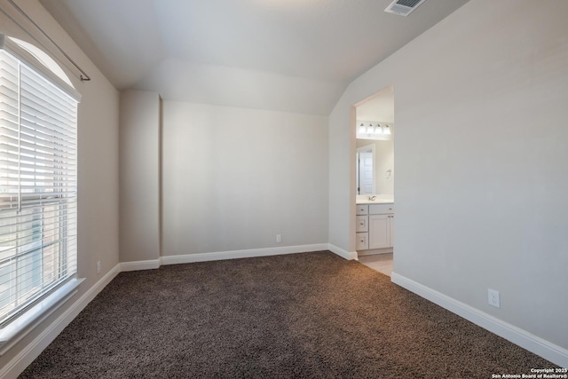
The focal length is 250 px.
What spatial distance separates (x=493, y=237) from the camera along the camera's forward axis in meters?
1.96

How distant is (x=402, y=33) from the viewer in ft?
8.32

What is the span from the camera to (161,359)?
1.65m

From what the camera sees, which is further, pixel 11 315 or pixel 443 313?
pixel 443 313

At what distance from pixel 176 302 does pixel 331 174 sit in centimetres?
293

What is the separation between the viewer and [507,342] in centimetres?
182

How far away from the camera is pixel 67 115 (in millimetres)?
2102

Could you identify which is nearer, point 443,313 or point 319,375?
point 319,375

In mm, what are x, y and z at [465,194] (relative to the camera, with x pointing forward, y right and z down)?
(2160, 1543, 45)

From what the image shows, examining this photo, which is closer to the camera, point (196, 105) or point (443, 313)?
point (443, 313)

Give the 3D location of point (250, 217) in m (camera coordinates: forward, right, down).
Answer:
(3.98, -0.52, 0.43)

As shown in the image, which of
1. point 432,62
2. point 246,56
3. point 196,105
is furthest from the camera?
point 196,105

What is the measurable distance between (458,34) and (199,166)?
331 cm

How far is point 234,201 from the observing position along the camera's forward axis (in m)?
3.90

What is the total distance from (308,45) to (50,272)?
312 centimetres

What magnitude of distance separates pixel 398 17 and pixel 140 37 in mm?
2419

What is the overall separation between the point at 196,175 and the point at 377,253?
3200 mm

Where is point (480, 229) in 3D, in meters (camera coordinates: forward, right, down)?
(2.05, 1.58, 0.32)

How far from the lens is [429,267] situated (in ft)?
8.24

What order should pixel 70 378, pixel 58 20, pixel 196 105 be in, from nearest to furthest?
pixel 70 378, pixel 58 20, pixel 196 105

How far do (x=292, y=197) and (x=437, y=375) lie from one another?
2.96 meters

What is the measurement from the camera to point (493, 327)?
1.94 meters

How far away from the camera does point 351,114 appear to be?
3730 mm
